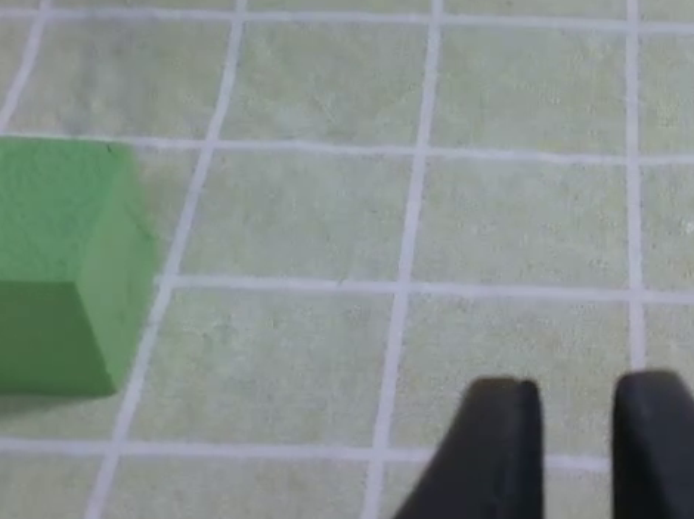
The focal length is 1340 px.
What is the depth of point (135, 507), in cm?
23.9
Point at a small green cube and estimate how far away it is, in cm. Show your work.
Location: (19, 264)
Endpoints: (15, 393), (28, 137)
Apparent size = √((28 − 15)² + (393 − 137)²) = 256 px
Real size ≈ 4.8 cm
Depth = focal length × real size / apparent size = 1340 × 4.8 / 256 = 25.1 cm
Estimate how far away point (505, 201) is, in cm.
29.3
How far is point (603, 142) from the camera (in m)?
0.306
